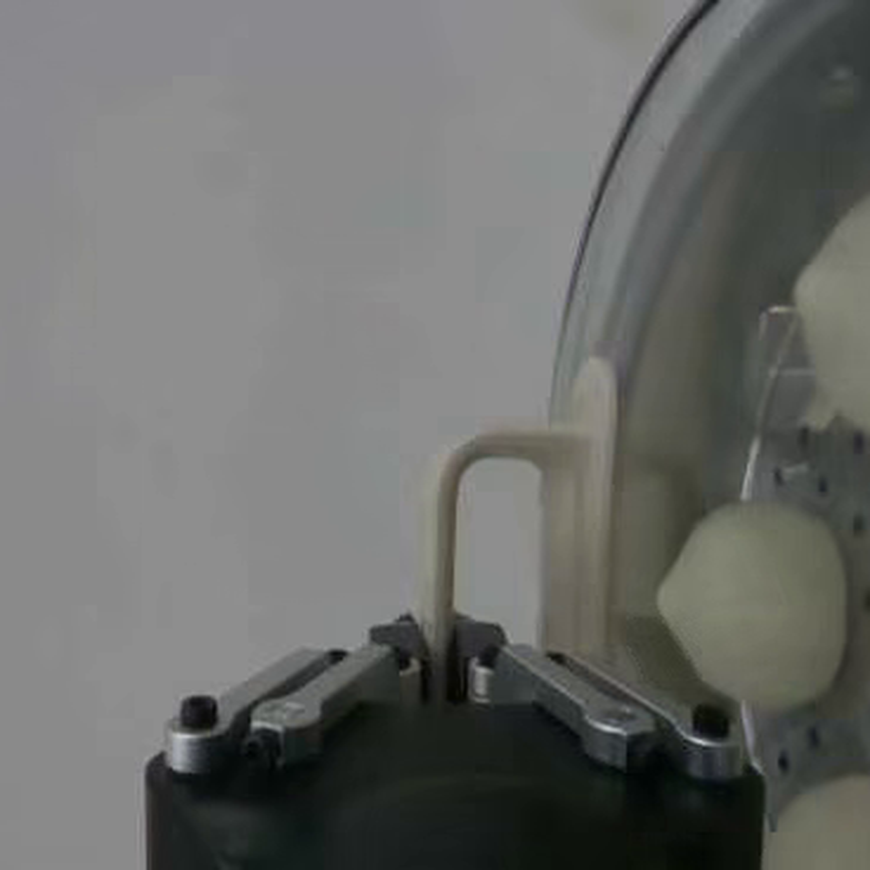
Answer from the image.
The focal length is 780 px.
Checking: how far is the smooth round baozi at 755,587 from my camera right now? Measure in centimeters.

25.9 centimetres

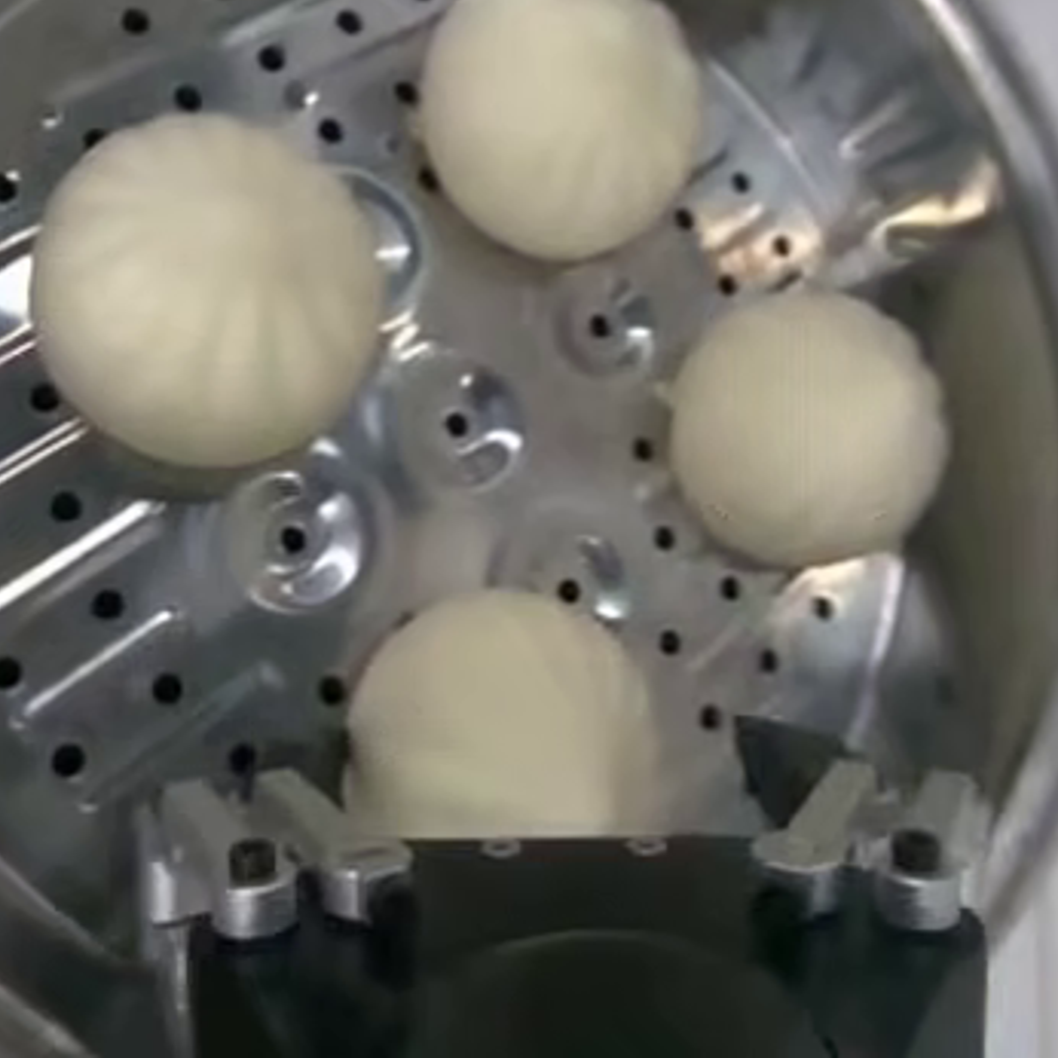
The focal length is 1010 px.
Checking: how far is the smooth round baozi at 206,270 from my camera right now? Measure in centimeters.

19.9 centimetres

